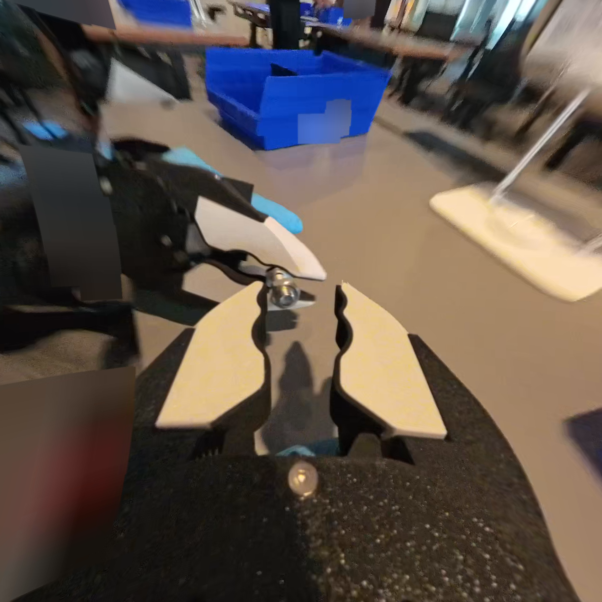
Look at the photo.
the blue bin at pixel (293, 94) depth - 0.40 m
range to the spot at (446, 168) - 0.48 m
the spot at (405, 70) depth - 4.02 m
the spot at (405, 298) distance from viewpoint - 0.26 m
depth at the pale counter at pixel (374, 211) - 0.36 m
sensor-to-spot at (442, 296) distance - 0.26 m
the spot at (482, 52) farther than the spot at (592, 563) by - 2.62 m
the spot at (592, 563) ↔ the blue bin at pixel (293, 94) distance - 0.57 m
